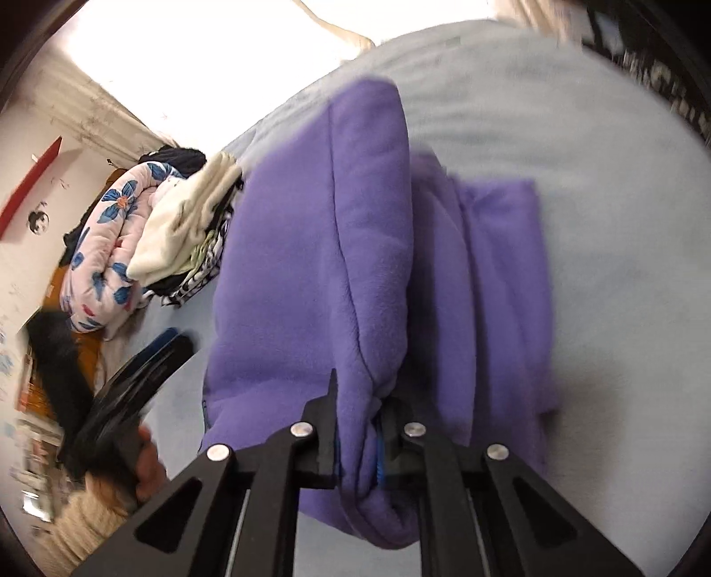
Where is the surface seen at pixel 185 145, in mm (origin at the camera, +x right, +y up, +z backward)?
(-900, 843, -1027)

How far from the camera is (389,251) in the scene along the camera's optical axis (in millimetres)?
113

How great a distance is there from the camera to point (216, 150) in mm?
1093

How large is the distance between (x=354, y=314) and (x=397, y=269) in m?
0.027

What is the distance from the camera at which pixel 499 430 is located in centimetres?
13.1

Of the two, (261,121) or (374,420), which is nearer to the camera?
(374,420)

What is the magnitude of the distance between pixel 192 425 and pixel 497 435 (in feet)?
1.311

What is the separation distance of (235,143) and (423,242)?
1.192 meters

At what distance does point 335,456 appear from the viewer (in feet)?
0.239

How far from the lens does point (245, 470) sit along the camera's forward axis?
2.47 inches

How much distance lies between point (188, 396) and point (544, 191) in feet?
1.784

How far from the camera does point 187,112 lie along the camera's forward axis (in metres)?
0.867

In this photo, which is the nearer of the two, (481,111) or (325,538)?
(325,538)

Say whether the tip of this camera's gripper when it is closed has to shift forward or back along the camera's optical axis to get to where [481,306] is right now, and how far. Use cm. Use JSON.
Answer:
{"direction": "forward", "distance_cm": 3.6}

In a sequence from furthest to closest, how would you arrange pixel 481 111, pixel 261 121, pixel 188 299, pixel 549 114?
pixel 261 121 → pixel 188 299 → pixel 481 111 → pixel 549 114

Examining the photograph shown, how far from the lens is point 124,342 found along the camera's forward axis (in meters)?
0.859

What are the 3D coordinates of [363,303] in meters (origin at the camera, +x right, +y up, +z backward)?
(0.002, 0.001, -0.106)

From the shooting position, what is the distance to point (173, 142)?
39.06 inches

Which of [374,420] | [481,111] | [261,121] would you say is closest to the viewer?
[374,420]

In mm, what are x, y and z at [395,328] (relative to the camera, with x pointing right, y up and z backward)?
(15, -9, -105)

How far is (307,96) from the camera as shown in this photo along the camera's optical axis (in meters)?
0.689

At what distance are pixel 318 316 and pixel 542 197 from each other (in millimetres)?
220

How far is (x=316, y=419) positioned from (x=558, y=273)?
0.629ft

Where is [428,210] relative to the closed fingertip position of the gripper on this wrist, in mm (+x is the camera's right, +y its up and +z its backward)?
(43, 95, -27)

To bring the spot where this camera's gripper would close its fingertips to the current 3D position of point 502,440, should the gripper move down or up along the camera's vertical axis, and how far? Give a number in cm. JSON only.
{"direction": "down", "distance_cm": 4.1}

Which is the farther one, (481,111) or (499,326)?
(481,111)

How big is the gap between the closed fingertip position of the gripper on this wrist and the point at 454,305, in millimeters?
60
